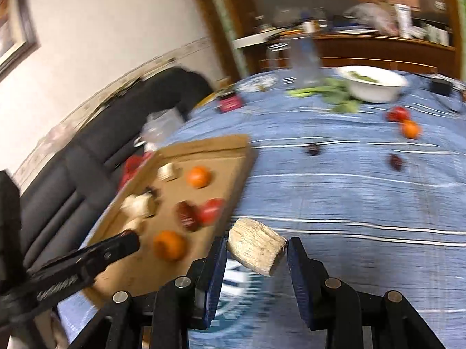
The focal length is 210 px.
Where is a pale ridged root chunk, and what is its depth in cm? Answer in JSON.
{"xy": [256, 251], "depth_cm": 11.0}
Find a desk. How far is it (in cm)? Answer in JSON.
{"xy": [396, 225], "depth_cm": 18.4}
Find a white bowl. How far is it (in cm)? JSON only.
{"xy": [376, 85], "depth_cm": 31.5}
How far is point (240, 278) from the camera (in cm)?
19.7
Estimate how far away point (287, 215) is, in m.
0.238
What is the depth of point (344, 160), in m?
0.273
